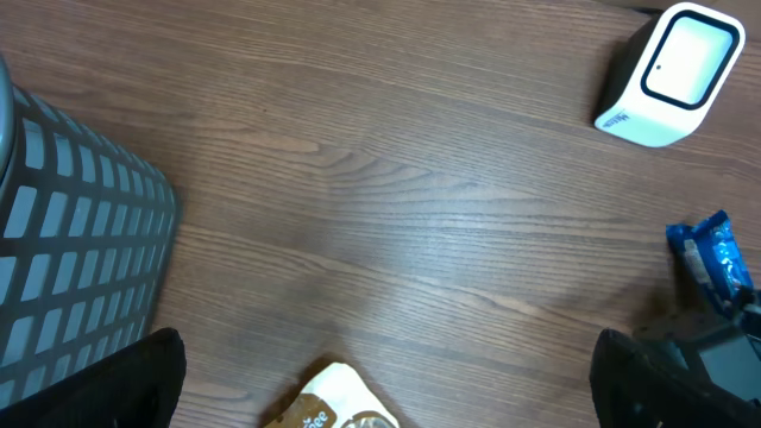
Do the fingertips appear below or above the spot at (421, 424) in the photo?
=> Above.
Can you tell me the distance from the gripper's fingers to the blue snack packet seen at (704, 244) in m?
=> 0.436m.
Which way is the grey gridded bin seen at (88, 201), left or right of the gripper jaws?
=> Left.
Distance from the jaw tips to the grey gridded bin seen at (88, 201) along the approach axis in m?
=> 0.150m.
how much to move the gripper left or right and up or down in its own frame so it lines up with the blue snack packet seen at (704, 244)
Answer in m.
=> Right: 0.325m and down: 0.124m.
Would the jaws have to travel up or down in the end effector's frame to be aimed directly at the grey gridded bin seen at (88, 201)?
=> Down.
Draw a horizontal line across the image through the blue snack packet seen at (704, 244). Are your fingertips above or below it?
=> Below.
